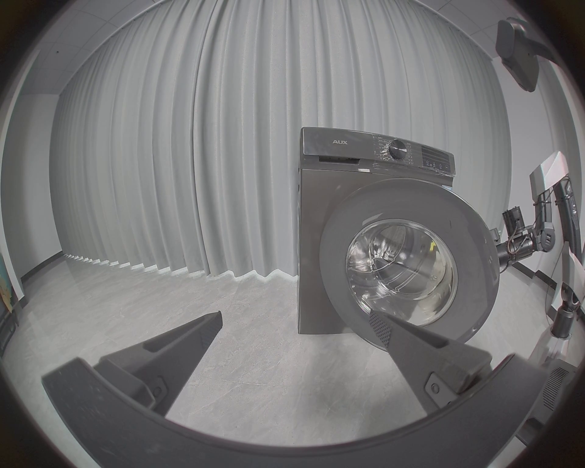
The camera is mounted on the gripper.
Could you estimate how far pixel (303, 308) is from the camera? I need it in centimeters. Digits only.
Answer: 60.1
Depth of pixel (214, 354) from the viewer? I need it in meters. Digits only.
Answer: 0.546
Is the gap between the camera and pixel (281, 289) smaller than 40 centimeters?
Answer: No
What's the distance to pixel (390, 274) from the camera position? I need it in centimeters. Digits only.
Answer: 54.8
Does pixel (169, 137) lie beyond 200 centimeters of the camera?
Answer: No
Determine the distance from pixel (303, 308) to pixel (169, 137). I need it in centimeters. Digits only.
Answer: 129.4
